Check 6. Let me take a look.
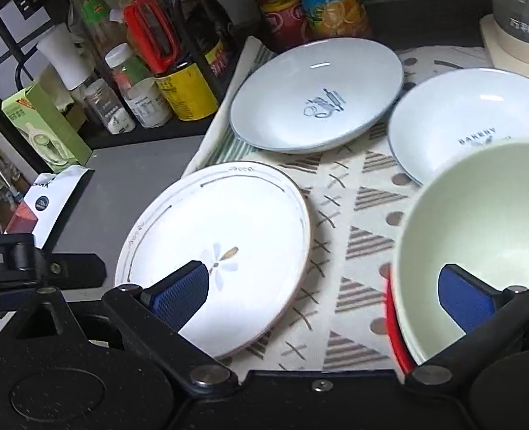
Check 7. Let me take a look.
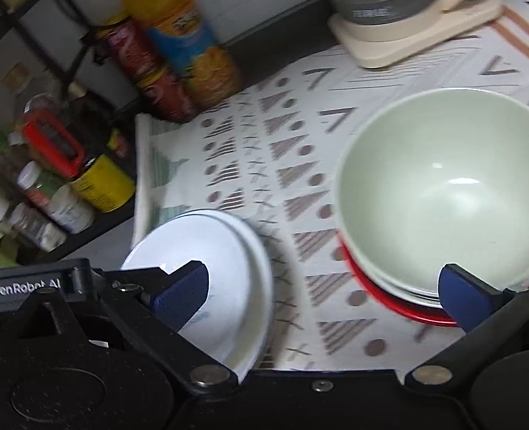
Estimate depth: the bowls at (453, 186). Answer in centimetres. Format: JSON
{"value_cm": 27.0}
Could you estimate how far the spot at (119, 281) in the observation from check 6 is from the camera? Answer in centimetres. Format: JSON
{"value_cm": 35.2}
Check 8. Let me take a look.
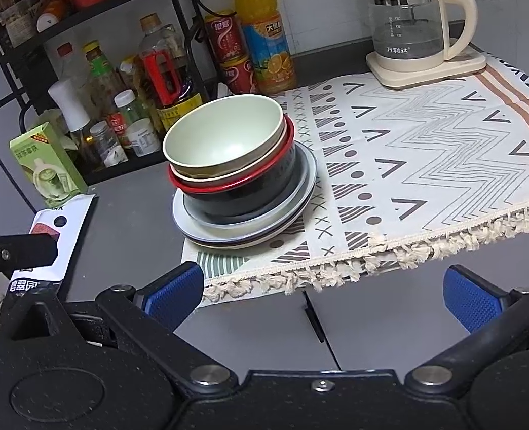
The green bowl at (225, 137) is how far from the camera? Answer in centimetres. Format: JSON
{"value_cm": 51.5}
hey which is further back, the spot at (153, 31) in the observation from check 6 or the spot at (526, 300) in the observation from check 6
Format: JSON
{"value": "spot at (153, 31) in the observation from check 6"}
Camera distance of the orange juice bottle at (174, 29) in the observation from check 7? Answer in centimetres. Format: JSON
{"value_cm": 45.2}
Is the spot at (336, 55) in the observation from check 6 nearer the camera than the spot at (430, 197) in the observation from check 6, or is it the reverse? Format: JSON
{"value": "spot at (430, 197) in the observation from check 6"}
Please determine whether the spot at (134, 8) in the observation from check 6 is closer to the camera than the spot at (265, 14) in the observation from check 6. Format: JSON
{"value": true}
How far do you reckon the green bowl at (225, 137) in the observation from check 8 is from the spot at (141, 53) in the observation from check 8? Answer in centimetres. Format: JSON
{"value_cm": 25.1}
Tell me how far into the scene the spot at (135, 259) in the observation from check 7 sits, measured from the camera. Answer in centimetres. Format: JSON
{"value_cm": 42.0}
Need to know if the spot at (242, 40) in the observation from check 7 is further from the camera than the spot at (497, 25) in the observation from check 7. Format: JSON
{"value": true}
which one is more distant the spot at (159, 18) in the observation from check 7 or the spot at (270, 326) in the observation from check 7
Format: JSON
{"value": "spot at (159, 18) in the observation from check 7"}
